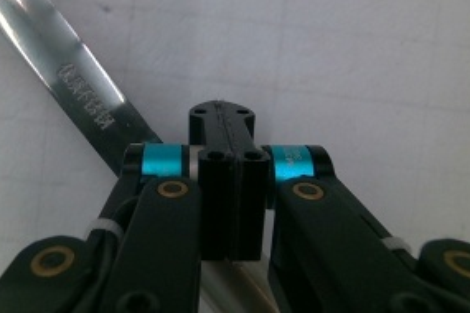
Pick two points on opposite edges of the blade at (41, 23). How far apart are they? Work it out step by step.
Real span: about 1.7 cm
Opposite edges: (14, 45), (57, 11)
Span in pixels = sqrt((57 - 14)^2 + (45 - 11)^2) = 55 px
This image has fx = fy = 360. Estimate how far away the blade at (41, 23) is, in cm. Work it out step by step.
Depth = focal length * real span / span in pixels = 360 * 1.7 / 55 = 11.1 cm
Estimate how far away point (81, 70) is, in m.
0.111
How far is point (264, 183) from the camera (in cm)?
7.2
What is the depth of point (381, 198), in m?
0.113
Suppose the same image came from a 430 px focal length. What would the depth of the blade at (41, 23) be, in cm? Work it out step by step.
Depth = focal length * real span / span in pixels = 430 * 1.7 / 55 = 13.3 cm
